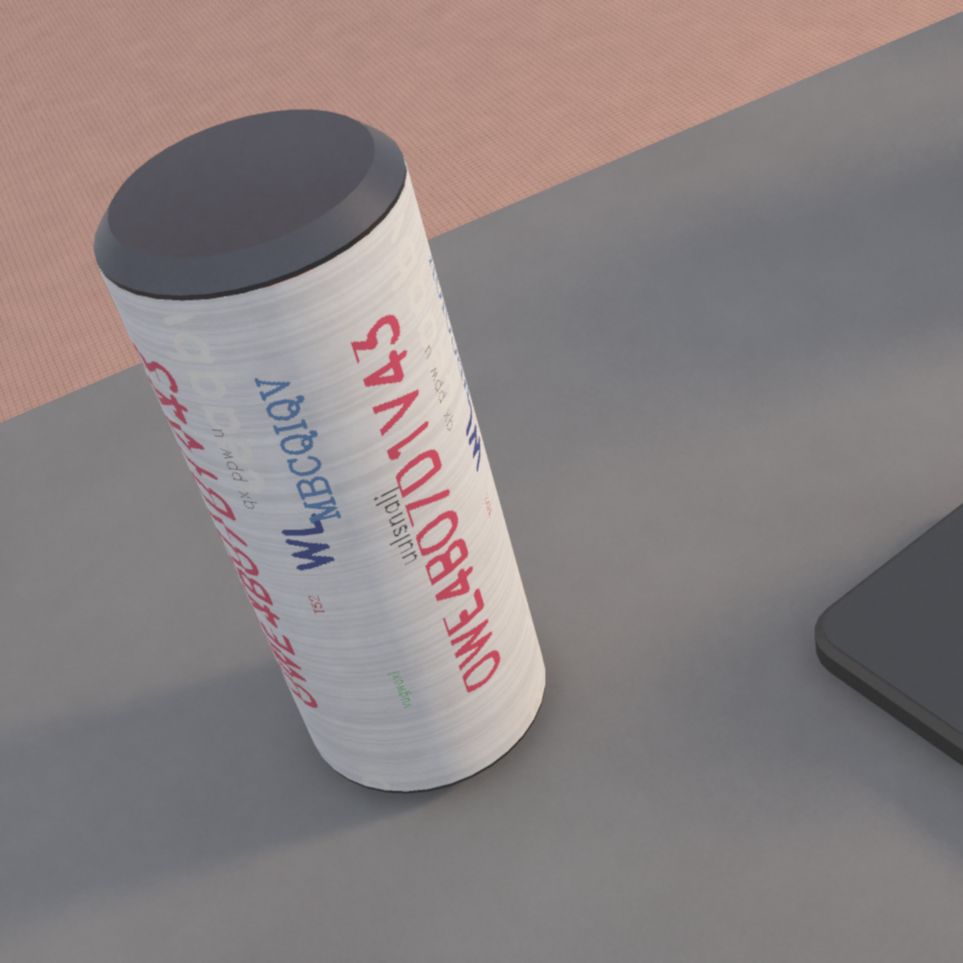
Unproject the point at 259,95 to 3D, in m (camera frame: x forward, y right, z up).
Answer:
(2.777, -0.419, 0.728)

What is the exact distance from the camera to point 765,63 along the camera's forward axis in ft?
8.052

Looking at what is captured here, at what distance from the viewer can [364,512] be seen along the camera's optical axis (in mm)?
253

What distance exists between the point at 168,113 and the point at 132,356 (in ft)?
2.648

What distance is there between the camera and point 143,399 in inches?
17.29

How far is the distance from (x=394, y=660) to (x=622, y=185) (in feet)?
0.794

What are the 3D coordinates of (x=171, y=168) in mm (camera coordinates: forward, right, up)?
(247, -52, 53)

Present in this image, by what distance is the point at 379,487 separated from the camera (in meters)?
0.251

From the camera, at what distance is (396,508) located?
25.6cm

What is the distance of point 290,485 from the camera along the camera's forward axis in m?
0.248

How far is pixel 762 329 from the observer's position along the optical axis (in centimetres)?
40.1

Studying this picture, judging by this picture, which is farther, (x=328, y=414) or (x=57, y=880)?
(x=57, y=880)

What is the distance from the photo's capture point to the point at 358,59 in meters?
2.805

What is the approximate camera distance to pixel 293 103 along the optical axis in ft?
8.927

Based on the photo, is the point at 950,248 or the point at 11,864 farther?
the point at 950,248

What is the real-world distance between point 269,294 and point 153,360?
0.029m

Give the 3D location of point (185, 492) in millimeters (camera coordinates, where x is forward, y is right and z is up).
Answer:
(401, -81, -3)

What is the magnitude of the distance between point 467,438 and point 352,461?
28mm

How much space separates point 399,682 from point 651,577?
0.083 m

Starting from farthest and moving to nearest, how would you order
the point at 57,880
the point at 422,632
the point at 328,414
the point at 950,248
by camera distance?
the point at 950,248 > the point at 57,880 > the point at 422,632 > the point at 328,414

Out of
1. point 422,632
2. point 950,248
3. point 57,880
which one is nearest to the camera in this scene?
point 422,632

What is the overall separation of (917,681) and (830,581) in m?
0.041

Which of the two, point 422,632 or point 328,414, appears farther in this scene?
point 422,632
